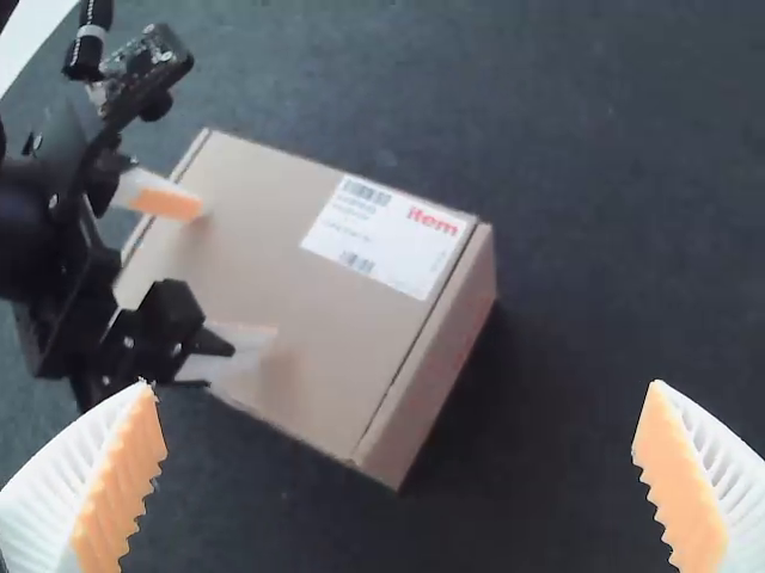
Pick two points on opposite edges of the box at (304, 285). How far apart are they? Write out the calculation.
True size ~ 16.6 cm
Opposite edges: (187, 225), (461, 366)
Apparent size = sqrt((461 - 187)**2 + (366 - 225)**2) = 308 px
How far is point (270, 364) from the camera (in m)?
0.30
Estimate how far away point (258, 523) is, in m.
0.35
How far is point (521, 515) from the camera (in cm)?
32.8
